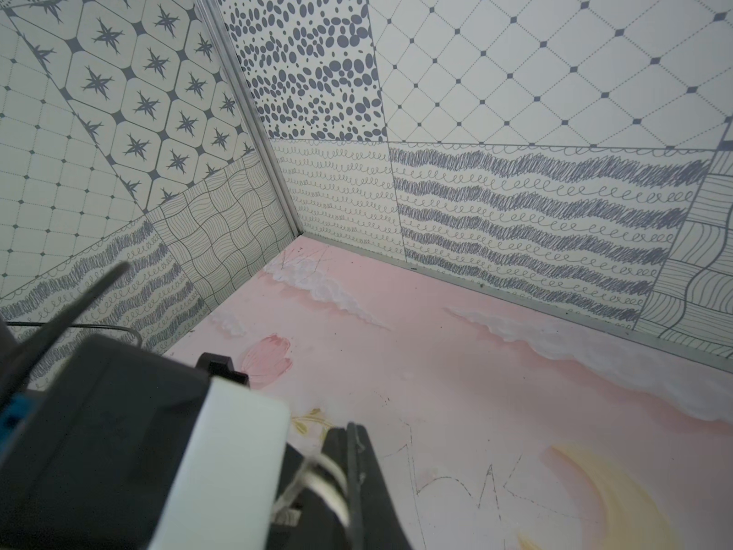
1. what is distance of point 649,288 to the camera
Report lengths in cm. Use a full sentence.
The distance between the lens and point 649,288 is 47.2 cm.
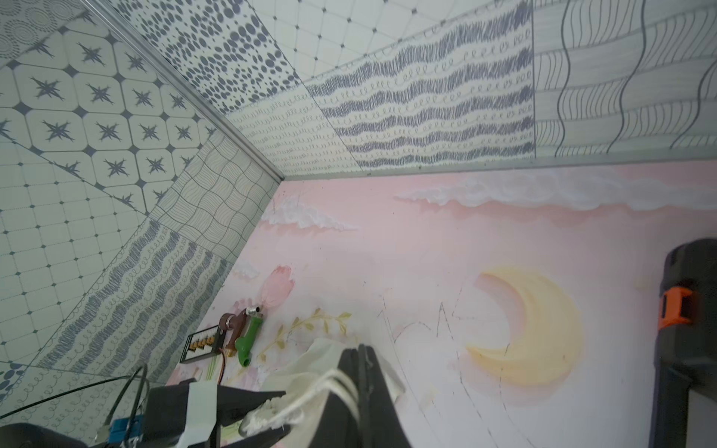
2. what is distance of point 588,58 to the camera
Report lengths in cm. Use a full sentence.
The distance between the lens and point 588,58 is 32.8 cm.
